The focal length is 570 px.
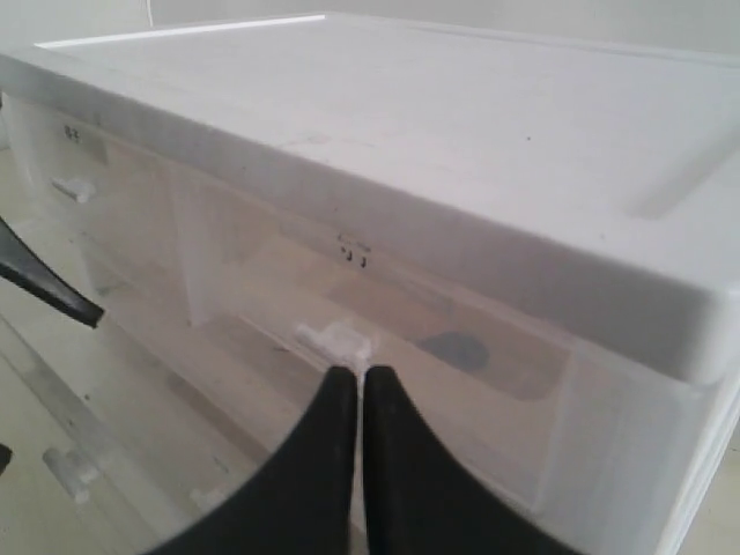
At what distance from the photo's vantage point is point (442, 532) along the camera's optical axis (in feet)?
0.21

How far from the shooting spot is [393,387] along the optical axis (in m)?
0.10

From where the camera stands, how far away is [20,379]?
0.40m

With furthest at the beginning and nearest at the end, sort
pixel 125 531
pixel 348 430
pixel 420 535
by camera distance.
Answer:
pixel 125 531 → pixel 348 430 → pixel 420 535

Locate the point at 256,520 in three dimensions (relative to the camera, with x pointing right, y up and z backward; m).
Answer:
(-0.013, -0.030, -0.065)

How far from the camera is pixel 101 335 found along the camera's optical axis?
17.60 inches

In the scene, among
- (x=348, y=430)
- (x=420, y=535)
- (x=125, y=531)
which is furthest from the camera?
(x=125, y=531)

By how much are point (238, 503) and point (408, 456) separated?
0.98 inches

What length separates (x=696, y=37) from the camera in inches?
18.79

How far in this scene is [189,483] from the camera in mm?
323

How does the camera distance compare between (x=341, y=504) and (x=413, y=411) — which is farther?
(x=413, y=411)

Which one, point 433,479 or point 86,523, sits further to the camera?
point 86,523

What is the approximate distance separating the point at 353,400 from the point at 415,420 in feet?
0.04

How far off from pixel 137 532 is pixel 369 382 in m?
0.25

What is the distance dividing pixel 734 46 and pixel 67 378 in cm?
56.8

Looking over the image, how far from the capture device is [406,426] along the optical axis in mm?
90

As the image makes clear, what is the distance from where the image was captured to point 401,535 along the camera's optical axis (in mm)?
62

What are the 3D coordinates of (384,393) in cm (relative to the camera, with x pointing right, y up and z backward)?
(0.3, -2.5, -10.1)

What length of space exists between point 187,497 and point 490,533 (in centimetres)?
29.4

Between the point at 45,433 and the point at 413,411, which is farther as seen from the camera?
the point at 45,433

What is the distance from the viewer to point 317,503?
2.71 inches

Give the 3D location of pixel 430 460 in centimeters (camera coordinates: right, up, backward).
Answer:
(0.9, -2.9, -8.1)

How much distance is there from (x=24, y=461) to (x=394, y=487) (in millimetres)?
342
